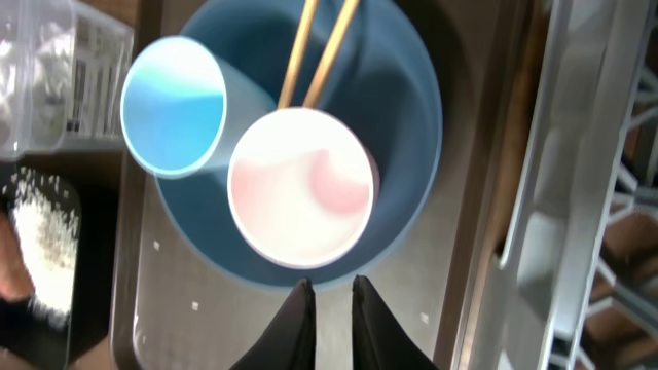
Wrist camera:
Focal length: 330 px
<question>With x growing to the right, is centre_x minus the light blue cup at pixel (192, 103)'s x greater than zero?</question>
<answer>Yes</answer>
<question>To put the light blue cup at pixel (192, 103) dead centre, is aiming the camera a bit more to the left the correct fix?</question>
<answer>Yes</answer>
